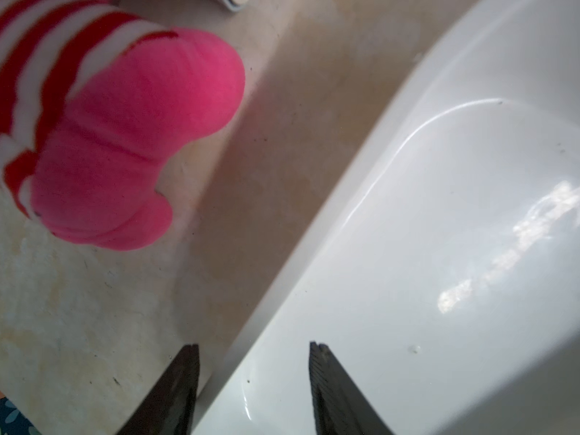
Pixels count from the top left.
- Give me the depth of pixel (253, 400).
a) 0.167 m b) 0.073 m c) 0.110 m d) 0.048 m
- a
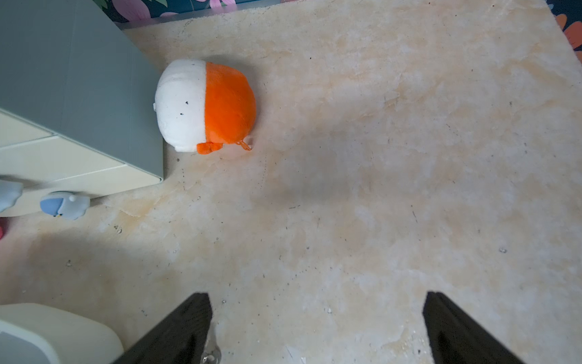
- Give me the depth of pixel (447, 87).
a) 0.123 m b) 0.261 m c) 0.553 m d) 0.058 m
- b
